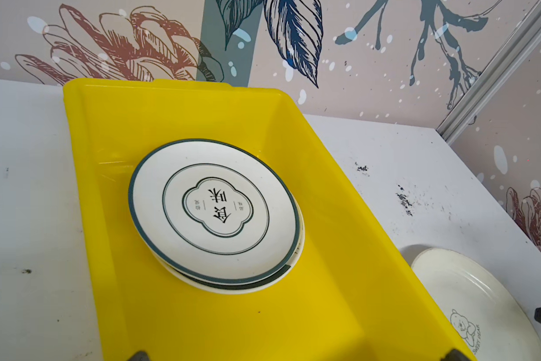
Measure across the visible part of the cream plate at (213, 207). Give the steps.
True size ≈ 17.6 cm
Edges: (130, 181), (297, 243)
Size in the image = √((297 − 130)² + (243 − 181)²) = 178 px
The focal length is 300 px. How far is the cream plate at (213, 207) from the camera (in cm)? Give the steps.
Depth = focal length × true size ÷ size in the image = 300 × 17.6 ÷ 178 = 29.7 cm
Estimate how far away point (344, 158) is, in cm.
53.6
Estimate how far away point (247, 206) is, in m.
0.34
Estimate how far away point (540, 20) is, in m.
0.61
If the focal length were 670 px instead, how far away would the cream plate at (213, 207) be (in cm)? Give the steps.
Depth = focal length × true size ÷ size in the image = 670 × 17.6 ÷ 178 = 66.2 cm
